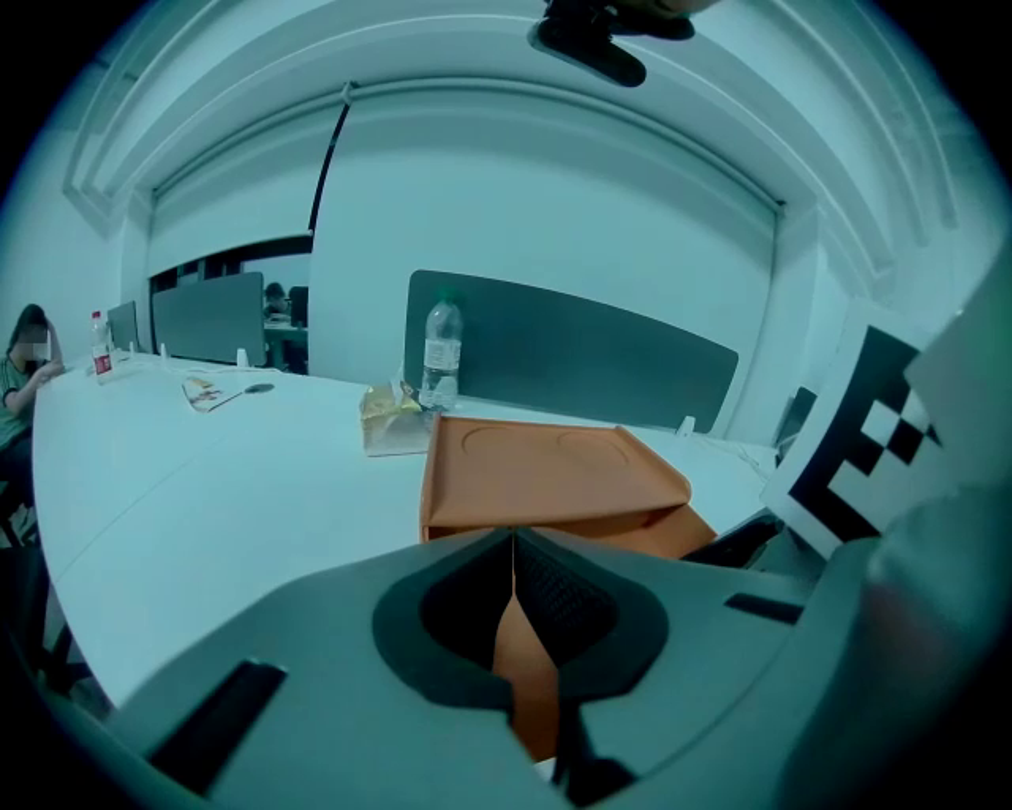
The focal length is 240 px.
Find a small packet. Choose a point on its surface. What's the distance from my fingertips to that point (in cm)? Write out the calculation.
Where the fingertips would meet: at (524, 518), depth ≈ 11.0 cm
Small packet: at (391, 426), depth ≈ 29.3 cm
Forward = object depth − fingertip depth = 29.3 − 11.0 = 18.3 cm
Right of the fingertips ≈ -16.0 cm
Down from the fingertips ≈ -3.0 cm
Distance = √(forward² + right² + down²) = √(18.3² + (-16.0)² + (-3.0)²) = 24.5 cm
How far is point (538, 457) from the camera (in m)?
0.240
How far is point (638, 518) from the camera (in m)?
0.231
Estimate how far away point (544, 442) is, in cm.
27.1
